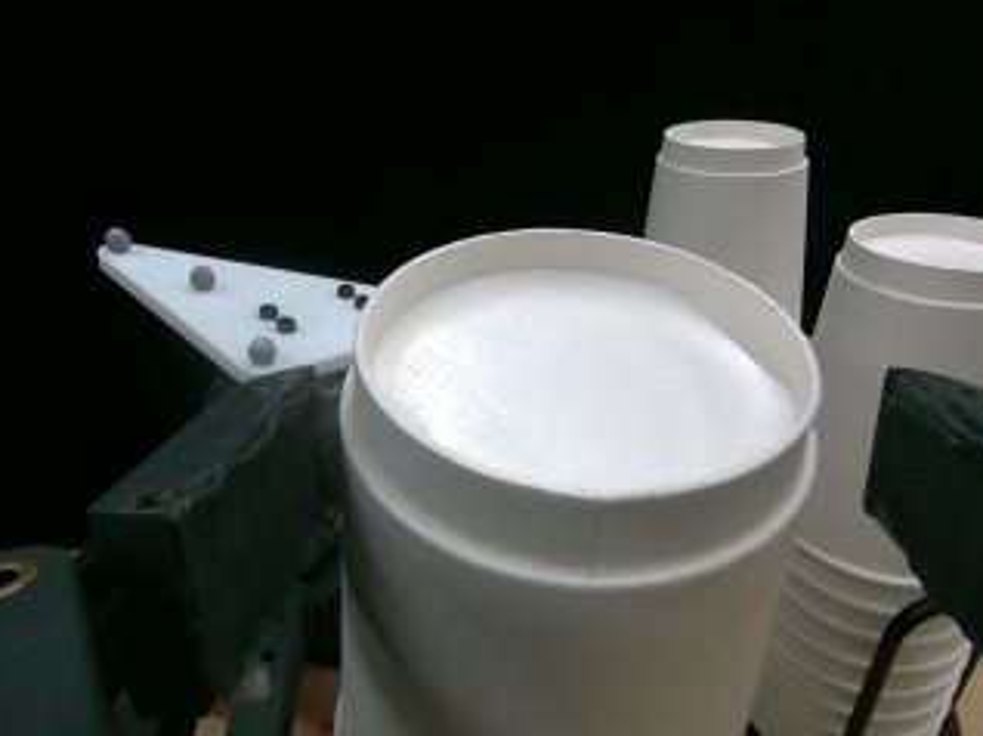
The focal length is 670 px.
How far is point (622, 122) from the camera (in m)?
1.144
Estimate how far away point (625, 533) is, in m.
0.082
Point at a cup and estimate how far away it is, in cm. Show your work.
Position in the image: (727, 199)
Edge pixels: (648, 213), (806, 222)
Apparent size = √((806 − 648)² + (222 − 213)²) = 158 px
Physical size ≈ 6.7 cm
Depth = focal length × physical size ÷ apparent size = 670 × 6.7 ÷ 158 = 28.4 cm
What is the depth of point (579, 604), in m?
0.085
